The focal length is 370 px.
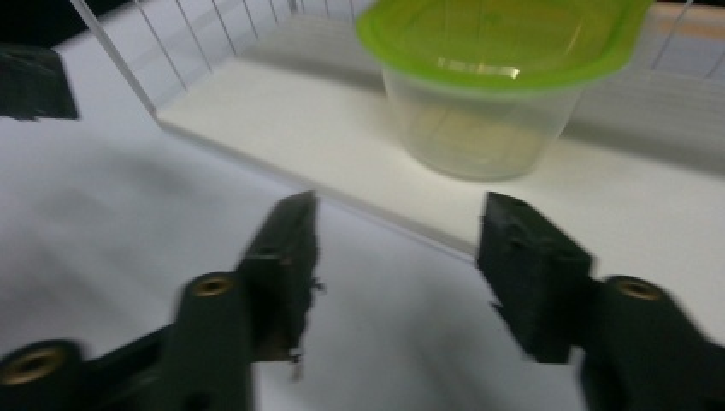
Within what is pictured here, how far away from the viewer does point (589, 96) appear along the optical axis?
0.663ft

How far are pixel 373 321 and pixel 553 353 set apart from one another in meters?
0.084

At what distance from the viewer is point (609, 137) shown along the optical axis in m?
0.181

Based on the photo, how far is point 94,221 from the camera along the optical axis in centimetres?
20.6

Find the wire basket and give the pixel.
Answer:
(154, 65)

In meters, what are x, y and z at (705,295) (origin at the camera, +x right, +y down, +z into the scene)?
(0.120, 0.032, 0.129)

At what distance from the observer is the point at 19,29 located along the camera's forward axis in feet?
1.218

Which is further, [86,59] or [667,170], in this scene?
[86,59]

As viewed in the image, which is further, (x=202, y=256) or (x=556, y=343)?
(x=202, y=256)

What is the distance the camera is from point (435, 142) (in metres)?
0.164

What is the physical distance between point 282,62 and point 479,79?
0.599ft

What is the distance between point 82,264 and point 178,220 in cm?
5.0

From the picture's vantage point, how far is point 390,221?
177 mm

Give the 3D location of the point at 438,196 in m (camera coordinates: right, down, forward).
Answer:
(0.035, -0.004, 0.171)

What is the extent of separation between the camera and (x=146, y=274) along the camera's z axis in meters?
0.179

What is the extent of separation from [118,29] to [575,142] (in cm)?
42.7

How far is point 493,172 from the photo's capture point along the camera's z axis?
0.167 metres

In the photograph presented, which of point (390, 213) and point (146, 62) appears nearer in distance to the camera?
point (390, 213)

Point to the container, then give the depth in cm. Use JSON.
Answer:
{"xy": [496, 95], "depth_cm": 11.9}
